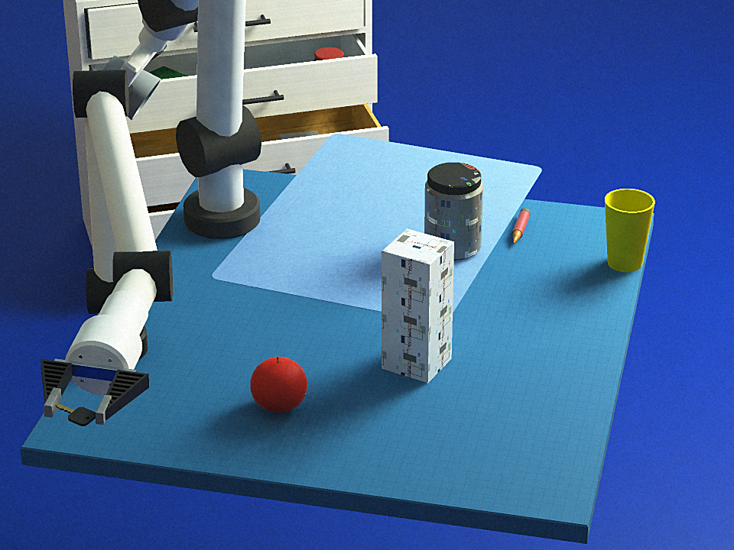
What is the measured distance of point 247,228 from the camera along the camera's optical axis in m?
2.949

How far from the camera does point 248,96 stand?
401.8cm

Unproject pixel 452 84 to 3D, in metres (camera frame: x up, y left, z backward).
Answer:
(0.506, -0.226, -5.104)

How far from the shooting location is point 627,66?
5.198m

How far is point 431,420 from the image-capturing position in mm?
2533

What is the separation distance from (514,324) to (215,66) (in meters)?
0.575

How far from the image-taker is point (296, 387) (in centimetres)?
251.5

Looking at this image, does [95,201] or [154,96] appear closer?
[95,201]

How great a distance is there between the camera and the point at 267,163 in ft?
13.146

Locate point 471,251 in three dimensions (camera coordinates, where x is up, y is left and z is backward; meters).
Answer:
(0.035, -0.156, -2.881)

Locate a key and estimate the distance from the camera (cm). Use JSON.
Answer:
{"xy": [79, 415], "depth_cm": 209.6}

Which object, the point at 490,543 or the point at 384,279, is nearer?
the point at 384,279

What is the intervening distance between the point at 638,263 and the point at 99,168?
0.856 m

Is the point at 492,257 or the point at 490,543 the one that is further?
the point at 490,543

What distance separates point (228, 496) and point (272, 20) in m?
1.067

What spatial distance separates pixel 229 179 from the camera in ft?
9.579

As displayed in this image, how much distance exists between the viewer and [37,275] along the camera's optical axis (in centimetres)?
427.0

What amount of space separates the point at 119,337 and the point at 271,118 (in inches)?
83.86

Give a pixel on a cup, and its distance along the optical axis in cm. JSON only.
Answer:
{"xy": [627, 228], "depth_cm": 280.8}
